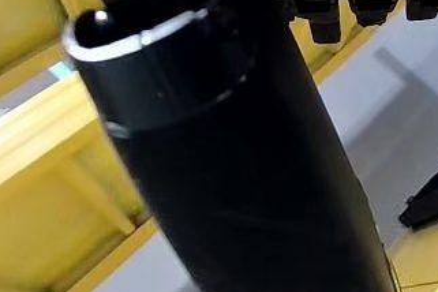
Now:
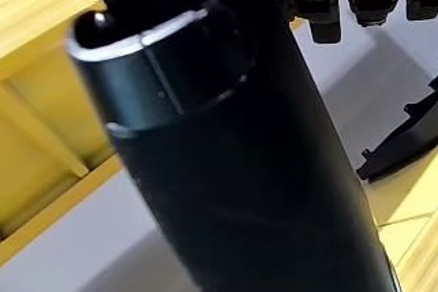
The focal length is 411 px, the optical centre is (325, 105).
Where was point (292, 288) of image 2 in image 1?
on the gripper
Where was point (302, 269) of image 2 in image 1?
on the gripper
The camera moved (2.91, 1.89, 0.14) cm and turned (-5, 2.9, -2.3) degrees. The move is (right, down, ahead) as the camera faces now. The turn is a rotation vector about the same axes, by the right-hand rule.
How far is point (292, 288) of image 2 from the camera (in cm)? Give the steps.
Match in image 1: it moves with the camera, so can't triangulate
Depth by eye ~ 7.0 cm
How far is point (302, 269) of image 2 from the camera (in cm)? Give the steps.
Match in image 1: it moves with the camera, so can't triangulate
Depth by eye ~ 6.9 cm
